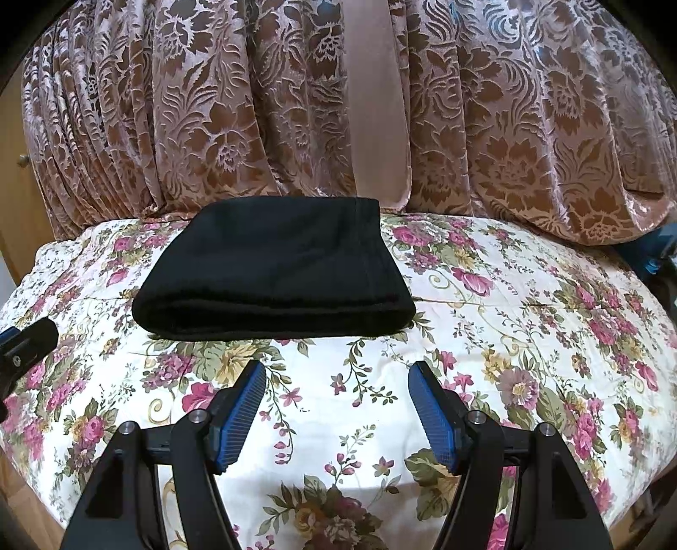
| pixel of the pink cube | not in this picture |
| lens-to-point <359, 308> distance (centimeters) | 23.1 |
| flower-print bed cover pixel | <529, 339> |
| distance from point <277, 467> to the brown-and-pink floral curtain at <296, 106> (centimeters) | 49.0 |
